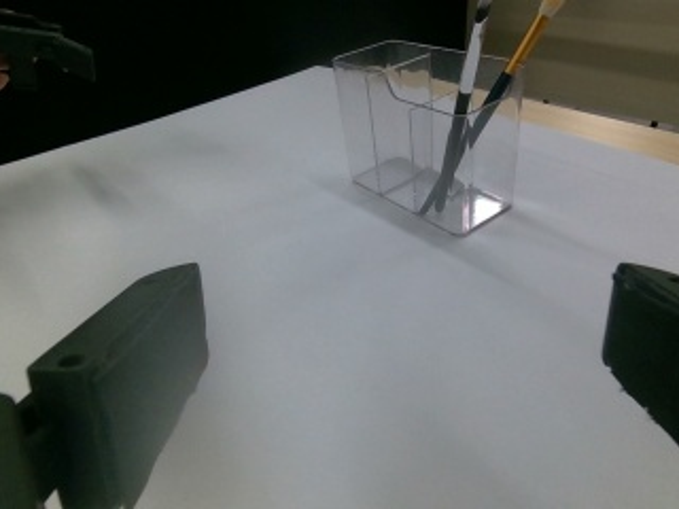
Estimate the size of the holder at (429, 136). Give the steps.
Actual size ≈ 12.1 cm
Edge pixels: (415, 215), (431, 46)
Apparent size = √((431 − 415)² + (215 − 46)²) = 170 px
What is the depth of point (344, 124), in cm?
35.7
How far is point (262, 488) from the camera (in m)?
0.19
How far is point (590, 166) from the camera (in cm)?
36.2
